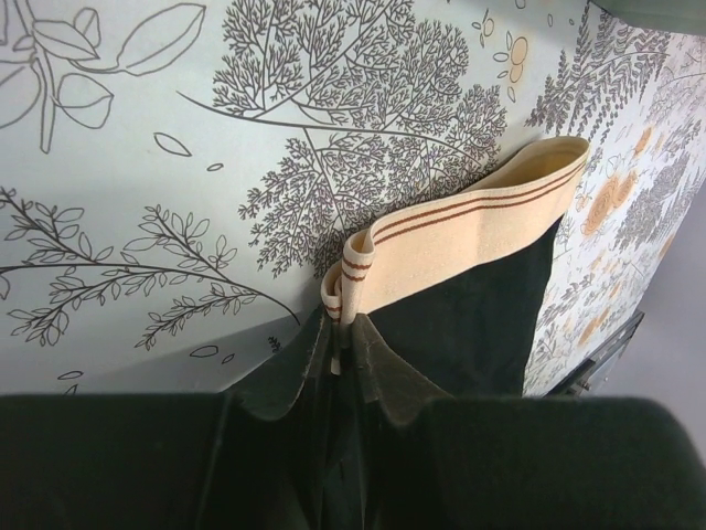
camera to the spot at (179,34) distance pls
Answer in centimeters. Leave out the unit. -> 8.4
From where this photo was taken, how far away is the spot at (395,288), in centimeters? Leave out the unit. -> 16.5
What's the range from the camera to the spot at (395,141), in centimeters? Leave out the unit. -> 13.8
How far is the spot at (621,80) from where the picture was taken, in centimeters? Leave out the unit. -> 23.4
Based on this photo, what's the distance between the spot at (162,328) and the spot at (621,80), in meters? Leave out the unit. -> 0.263
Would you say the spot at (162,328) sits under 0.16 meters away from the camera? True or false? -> True
